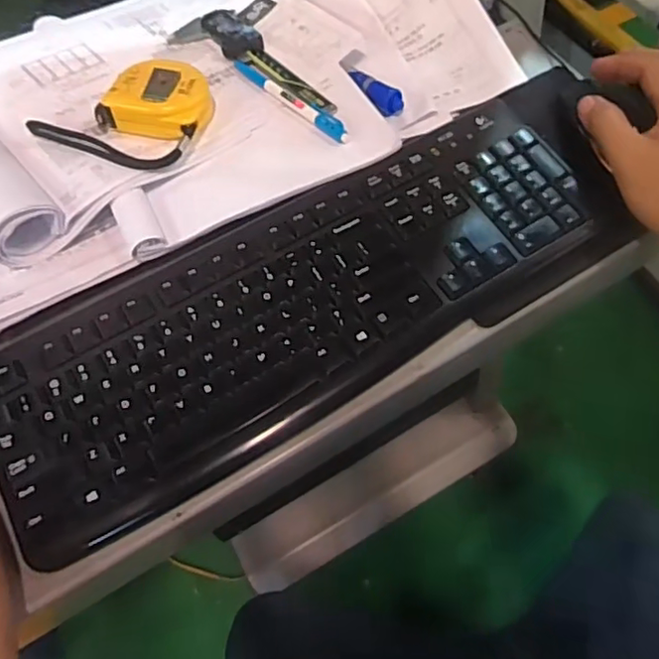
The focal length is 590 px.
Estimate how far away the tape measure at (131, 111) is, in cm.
43.9
